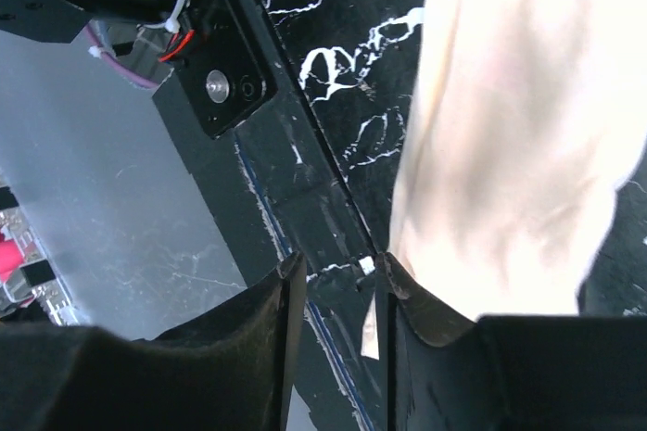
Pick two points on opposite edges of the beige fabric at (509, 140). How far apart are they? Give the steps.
True span ≈ 9.3 cm
Opposite edges: (409, 123), (636, 162)
Span in the image = √((636 - 409)² + (162 - 123)²) = 230 px
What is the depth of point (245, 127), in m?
0.26
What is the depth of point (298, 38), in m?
0.22
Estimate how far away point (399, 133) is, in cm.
20.3
